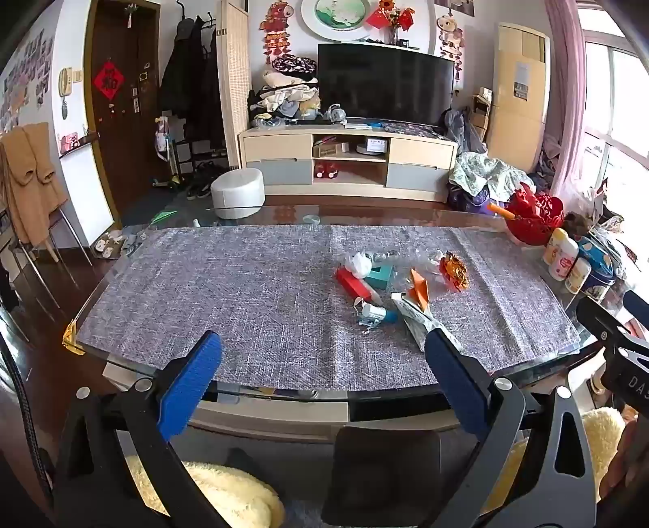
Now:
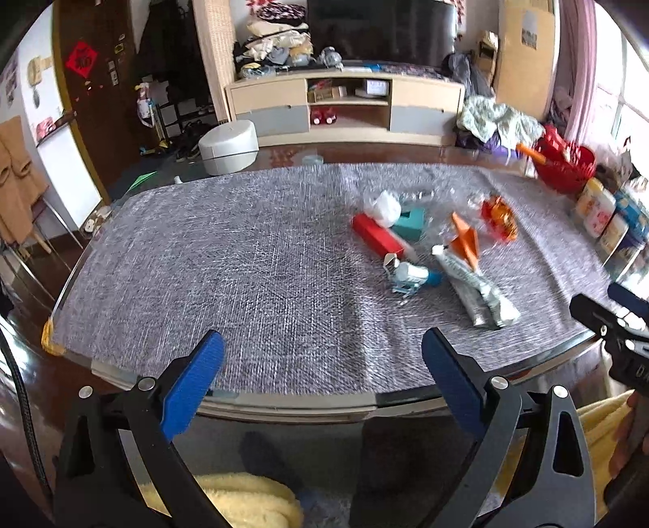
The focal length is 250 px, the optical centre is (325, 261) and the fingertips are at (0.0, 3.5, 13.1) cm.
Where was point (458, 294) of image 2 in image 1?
[409, 329]
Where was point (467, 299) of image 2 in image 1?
[415, 333]
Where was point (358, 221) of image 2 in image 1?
[339, 273]
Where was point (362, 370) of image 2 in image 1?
[332, 375]
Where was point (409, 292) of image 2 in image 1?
[371, 325]
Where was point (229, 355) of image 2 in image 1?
[239, 359]
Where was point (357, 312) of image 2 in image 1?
[333, 337]
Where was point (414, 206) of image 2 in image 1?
[384, 262]
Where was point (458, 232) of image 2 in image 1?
[414, 283]
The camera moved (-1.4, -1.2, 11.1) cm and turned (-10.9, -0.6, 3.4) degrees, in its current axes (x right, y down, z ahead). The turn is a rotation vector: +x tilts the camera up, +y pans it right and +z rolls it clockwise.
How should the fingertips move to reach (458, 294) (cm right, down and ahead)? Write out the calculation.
In image 1: (409, 329)
Lens distortion: too large to triangulate
Estimated depth ≈ 24.0 cm
Right of the camera ≈ 14.4 cm
Down from the camera ≈ 3.6 cm
From the fingertips = (right, down, depth) - fingertips = (14.4, 3.6, 24.0) - (0.0, 3.5, 13.1) = (14.4, 0.1, 10.9) cm
If I closed now, would that point be between the fingertips? no
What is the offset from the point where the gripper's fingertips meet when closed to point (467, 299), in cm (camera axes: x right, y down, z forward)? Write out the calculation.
In image 1: (415, 333)
Lens distortion: too large to triangulate
Estimated depth ≈ 23.5 cm
Right of the camera ≈ 15.2 cm
Down from the camera ≈ 4.1 cm
From the fingertips = (right, down, depth) - fingertips = (15.2, 4.1, 23.5) - (0.0, 3.5, 13.1) = (15.2, 0.6, 10.4) cm
If I closed now, would that point be between the fingertips? no
